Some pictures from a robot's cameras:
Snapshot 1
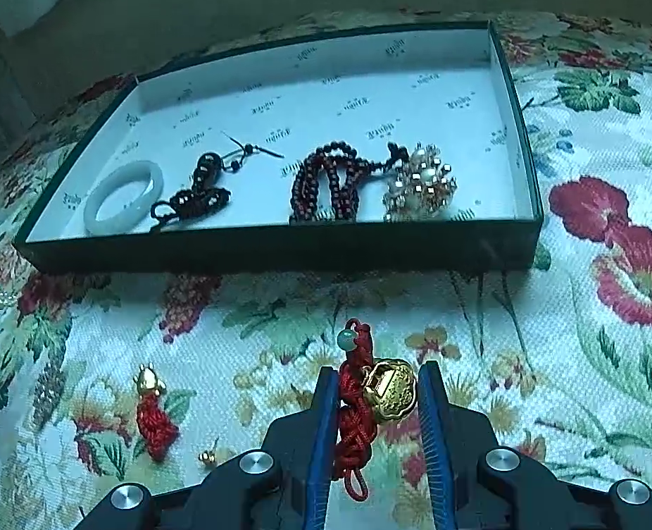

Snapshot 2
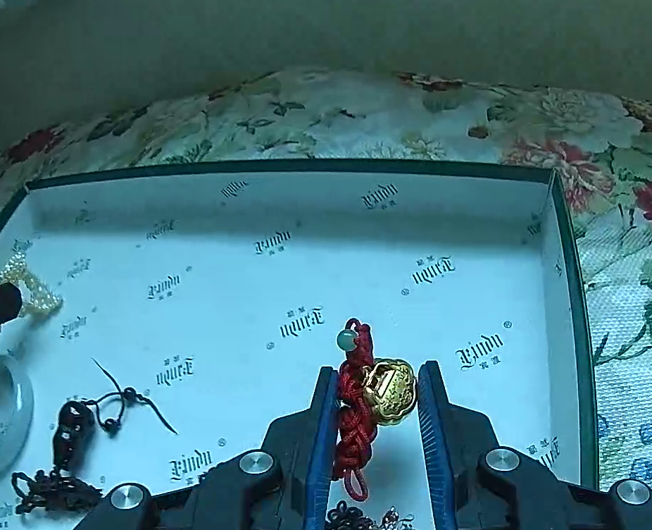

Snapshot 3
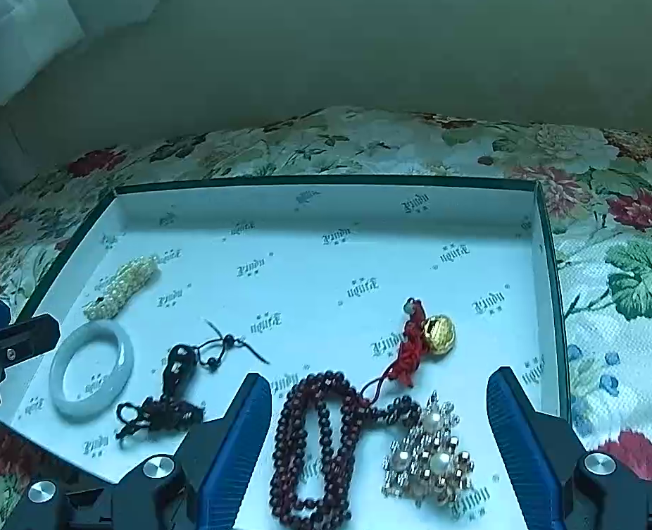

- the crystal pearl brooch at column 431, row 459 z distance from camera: 15.7cm
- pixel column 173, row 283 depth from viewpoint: 28.6cm
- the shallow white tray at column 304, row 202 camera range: 29.3cm
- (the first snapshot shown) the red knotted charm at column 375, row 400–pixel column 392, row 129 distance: 19.7cm
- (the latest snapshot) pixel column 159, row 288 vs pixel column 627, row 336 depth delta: 9.8cm
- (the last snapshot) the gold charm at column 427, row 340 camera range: 20.6cm
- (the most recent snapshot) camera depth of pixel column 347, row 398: 19.2cm
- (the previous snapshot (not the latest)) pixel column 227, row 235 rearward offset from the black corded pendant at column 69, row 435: 6.8cm
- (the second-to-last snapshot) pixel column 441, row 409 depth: 9.4cm
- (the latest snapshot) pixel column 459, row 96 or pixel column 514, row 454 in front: Pixel column 514, row 454
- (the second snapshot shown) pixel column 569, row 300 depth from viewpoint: 13.0cm
